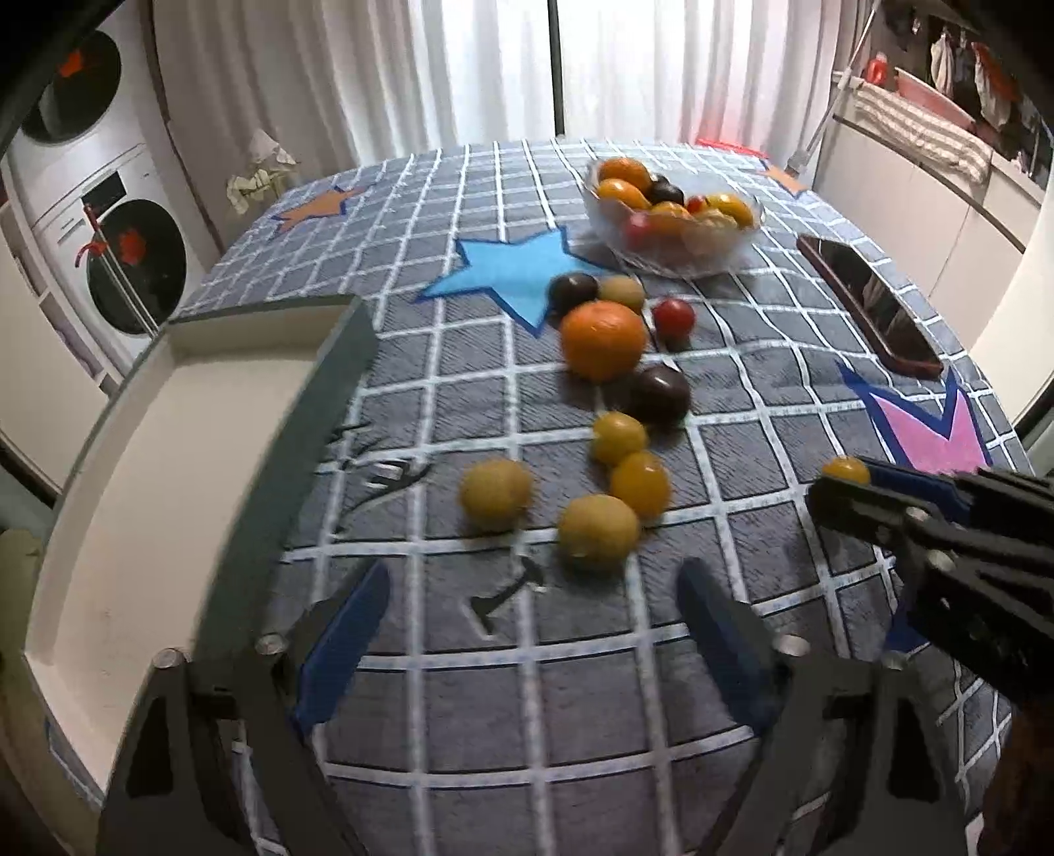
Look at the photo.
How wide must the gripper open to fit around the dull yellow round fruit at <495, 492>? about 1.0 inches
I'm wondering how far the dull yellow round fruit at <495, 492> is from the large orange at <601, 334>. about 3.2 inches
